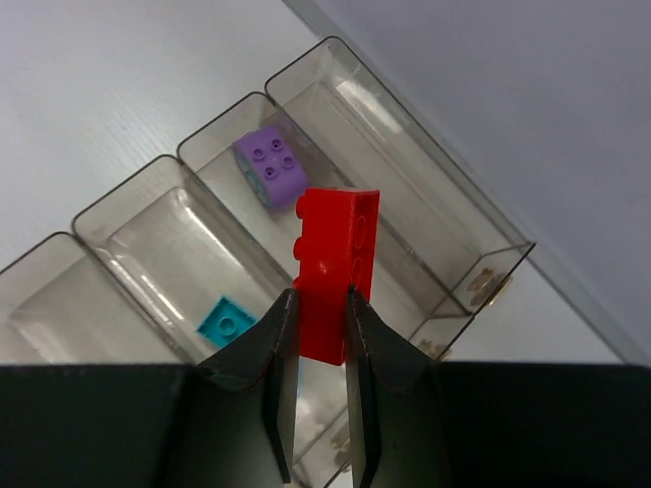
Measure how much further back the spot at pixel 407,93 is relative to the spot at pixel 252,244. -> 0.068m
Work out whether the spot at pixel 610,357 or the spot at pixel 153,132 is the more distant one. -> the spot at pixel 610,357
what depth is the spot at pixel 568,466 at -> 0.028m
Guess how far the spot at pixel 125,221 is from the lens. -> 0.297m
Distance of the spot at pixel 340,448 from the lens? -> 0.273m
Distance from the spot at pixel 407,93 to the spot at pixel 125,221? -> 0.271m
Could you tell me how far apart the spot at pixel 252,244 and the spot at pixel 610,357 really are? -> 0.352m
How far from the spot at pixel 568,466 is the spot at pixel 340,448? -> 0.276m
